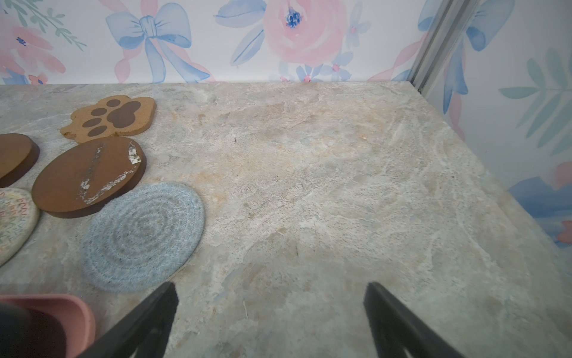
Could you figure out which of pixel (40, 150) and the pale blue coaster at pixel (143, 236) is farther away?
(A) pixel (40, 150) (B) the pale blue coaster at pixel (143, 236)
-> A
